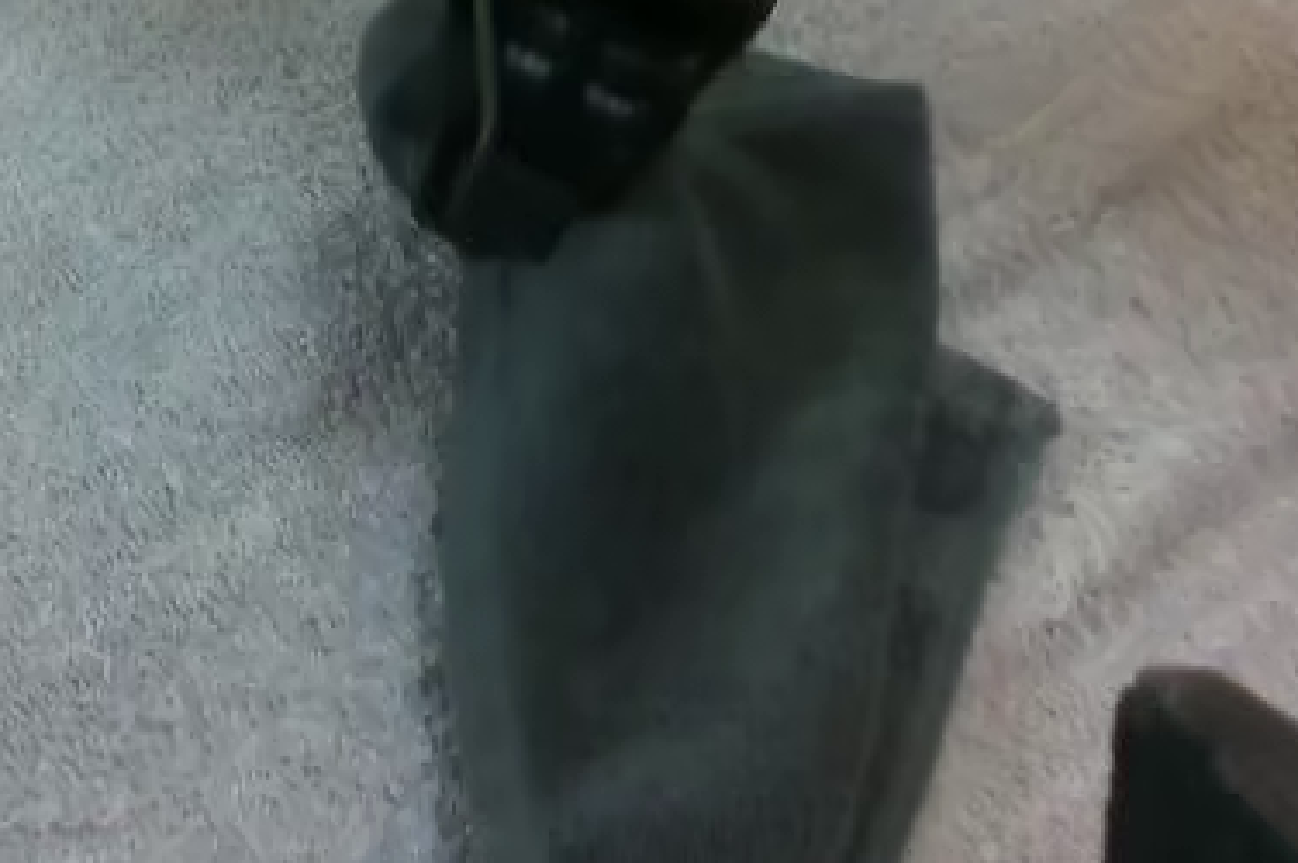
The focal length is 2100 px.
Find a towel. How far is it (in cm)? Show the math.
Position in the image: (702, 536)
Edges: (439, 533), (999, 537)
Size in pixels = sqrt((999 - 439)^2 + (537 - 533)^2) = 560 px
Physical size ≈ 12.2 cm
Distance from the camera = focal length * physical size / size in pixels = 2100 * 12.2 / 560 = 45.8 cm
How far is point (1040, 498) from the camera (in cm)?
46.1
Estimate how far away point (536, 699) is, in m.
0.42
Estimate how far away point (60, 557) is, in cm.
42.6
